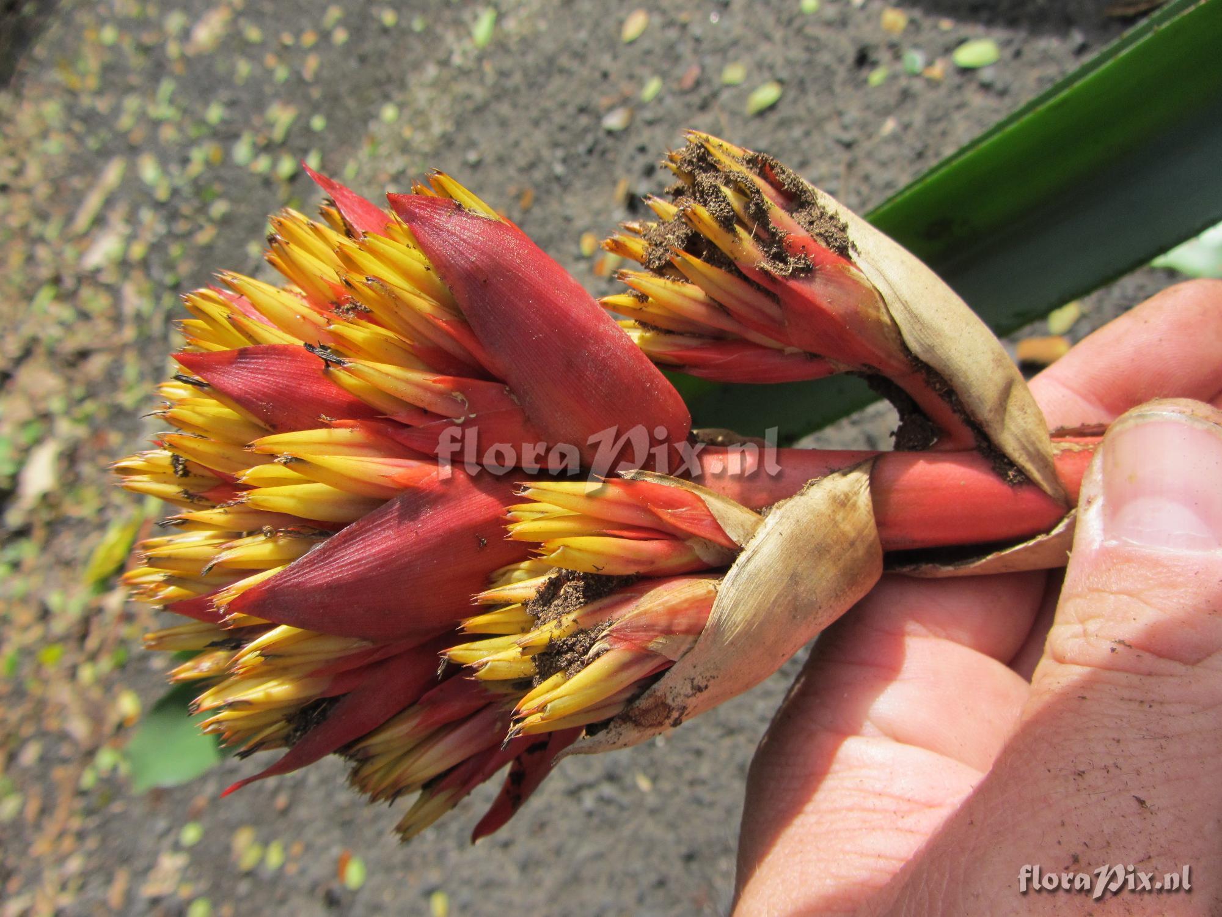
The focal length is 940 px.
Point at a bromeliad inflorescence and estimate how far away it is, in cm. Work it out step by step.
Position in the image: (497, 501)
Edge pixels: (131, 574), (1018, 376)
Size in pixels = sqrt((1018 - 131)^2 + (574 - 376)^2) = 909 px
Real size: about 14.2 cm
Depth = focal length * real size / size in pixels = 940 * 14.2 / 909 = 14.7 cm
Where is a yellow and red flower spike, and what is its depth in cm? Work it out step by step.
Position in the image: (370, 482)
Edge pixels: (292, 765), (448, 178)
Size in pixels = sqrt((448 - 292)^2 + (765 - 178)^2) = 607 px
Real size: about 9.2 cm
Depth = focal length * real size / size in pixels = 940 * 9.2 / 607 = 14.2 cm
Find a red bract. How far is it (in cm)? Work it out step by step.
Position in the image: (544, 331)
Edge pixels: (407, 194), (654, 441)
Size in pixels = sqrt((654 - 407)^2 + (441 - 194)^2) = 349 px
Real size: about 5.2 cm
Depth = focal length * real size / size in pixels = 940 * 5.2 / 349 = 14.0 cm
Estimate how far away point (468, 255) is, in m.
0.135
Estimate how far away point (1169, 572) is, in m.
0.153
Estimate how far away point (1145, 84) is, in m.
0.165
